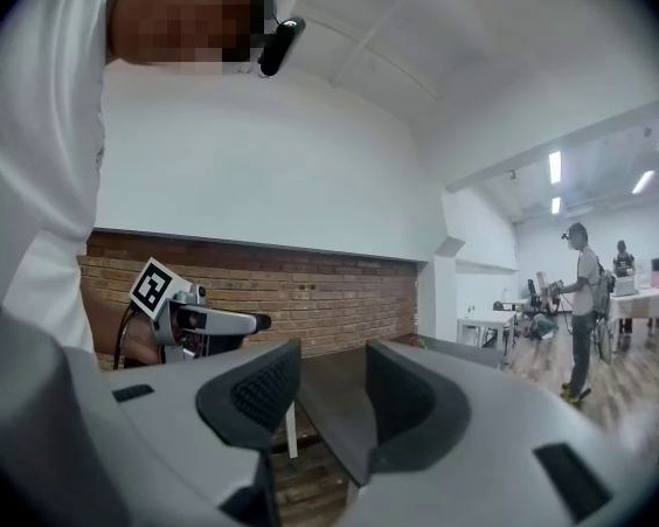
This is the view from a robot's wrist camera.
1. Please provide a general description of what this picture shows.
The picture shows a gripper's view of a room with white walls, a section of brick wall, tables and people, including one nearby holding a device with a black-and-white square marker.
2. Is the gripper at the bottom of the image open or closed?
It is open.
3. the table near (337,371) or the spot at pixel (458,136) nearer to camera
the table near (337,371)
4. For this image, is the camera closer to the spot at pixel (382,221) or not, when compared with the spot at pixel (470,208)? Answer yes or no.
yes
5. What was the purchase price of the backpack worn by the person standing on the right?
The price of the backpack cannot be determined from the photo.
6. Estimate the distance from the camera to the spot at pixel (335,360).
about 1.00 m
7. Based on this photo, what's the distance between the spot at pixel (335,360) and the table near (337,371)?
about 0.13 m
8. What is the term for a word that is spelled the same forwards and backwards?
Such a word is called a palindrome.
